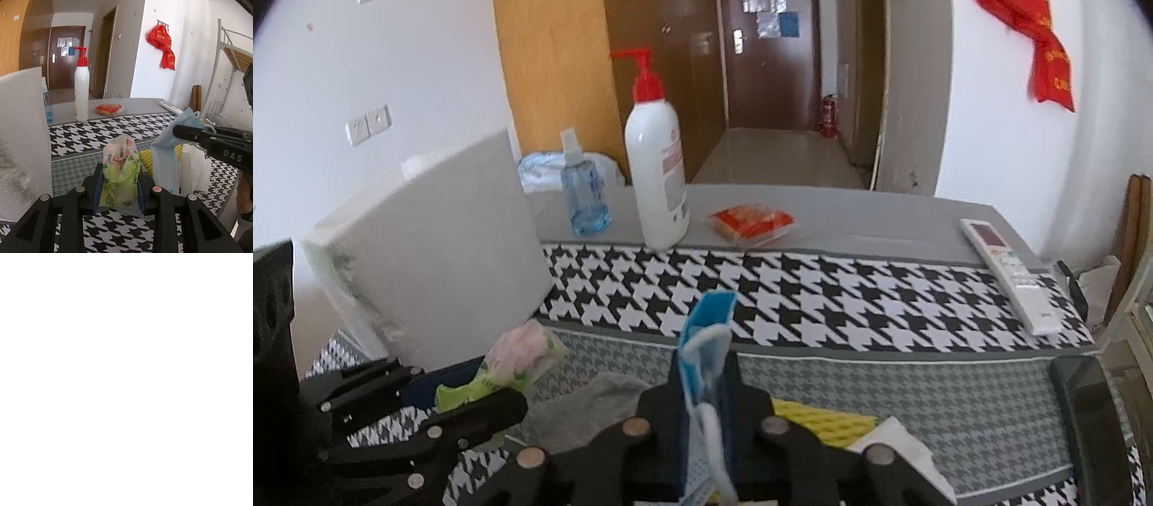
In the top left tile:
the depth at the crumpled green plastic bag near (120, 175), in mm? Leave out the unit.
101

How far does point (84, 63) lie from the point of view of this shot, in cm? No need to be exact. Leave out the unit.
25

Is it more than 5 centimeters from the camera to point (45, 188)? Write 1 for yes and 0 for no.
1

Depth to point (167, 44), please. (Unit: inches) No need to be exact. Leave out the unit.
44

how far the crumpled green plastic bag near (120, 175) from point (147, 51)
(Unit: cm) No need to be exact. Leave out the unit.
146

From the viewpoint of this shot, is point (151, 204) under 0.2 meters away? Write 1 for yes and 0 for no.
1

